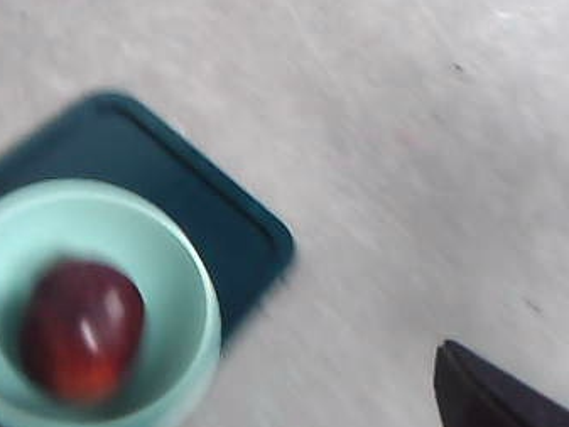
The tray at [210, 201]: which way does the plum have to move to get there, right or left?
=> Right
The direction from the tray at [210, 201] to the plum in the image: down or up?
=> Down
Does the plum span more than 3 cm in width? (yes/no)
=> Yes
